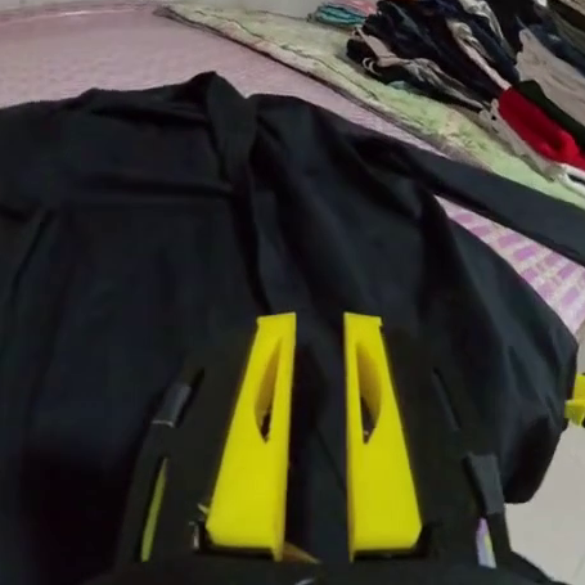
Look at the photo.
the point at column 314, row 517 depth value (metres)	0.15
depth order the point at column 192, row 309 vs the point at column 406, row 304 - farther	point at column 406, row 304
excess range of the point at column 336, row 109 relative to the point at column 95, row 460 (metres)	0.49
far object the point at column 581, row 133 vs the point at column 30, row 306	point at column 581, row 133
